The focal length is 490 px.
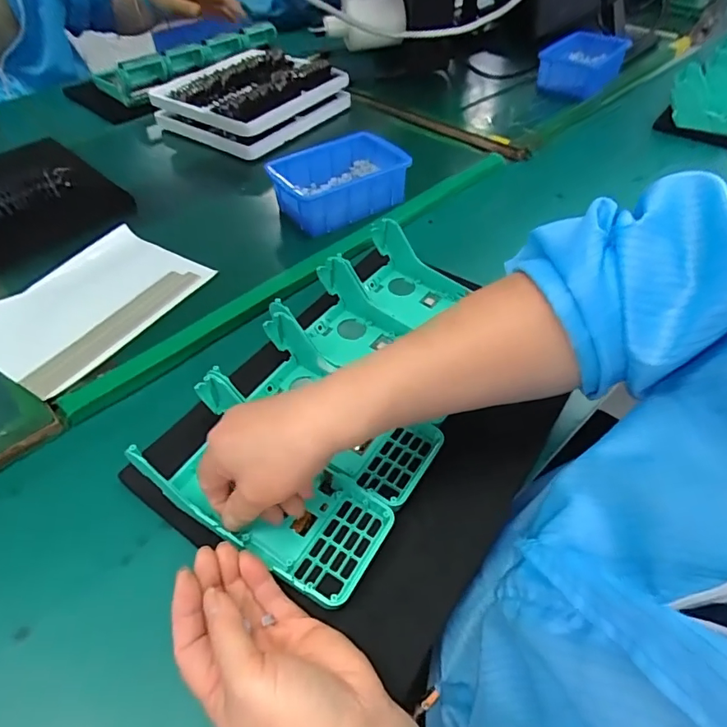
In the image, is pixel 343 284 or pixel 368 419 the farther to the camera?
pixel 343 284

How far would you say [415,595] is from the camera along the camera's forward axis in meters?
0.320

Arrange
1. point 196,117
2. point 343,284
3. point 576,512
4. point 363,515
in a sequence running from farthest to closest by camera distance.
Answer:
point 196,117
point 343,284
point 363,515
point 576,512

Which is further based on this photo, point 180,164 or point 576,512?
point 180,164

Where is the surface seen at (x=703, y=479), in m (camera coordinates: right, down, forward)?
(0.161, 0.055, 0.231)

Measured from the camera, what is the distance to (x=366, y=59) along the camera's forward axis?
93.3 centimetres

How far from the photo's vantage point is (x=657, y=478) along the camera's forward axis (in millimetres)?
247

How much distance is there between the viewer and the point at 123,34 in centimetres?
112.8

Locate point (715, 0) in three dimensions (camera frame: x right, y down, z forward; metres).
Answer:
(0.679, -0.701, 0.944)

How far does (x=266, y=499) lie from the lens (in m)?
0.284

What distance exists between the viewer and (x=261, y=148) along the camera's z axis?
26.26 inches

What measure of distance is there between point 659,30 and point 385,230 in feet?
2.756

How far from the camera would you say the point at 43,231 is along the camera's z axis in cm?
56.0

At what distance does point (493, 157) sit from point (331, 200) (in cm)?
27.5

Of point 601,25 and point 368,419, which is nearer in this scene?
point 368,419

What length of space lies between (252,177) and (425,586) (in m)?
0.544

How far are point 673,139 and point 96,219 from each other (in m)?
0.826

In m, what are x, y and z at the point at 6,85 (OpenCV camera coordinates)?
(-0.704, -0.550, 0.966)

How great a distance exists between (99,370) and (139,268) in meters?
0.145

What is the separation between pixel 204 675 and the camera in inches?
10.24

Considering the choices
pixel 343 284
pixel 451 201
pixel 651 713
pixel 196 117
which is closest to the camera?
pixel 651 713

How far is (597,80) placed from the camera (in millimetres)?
784

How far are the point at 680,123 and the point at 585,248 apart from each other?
0.648 m
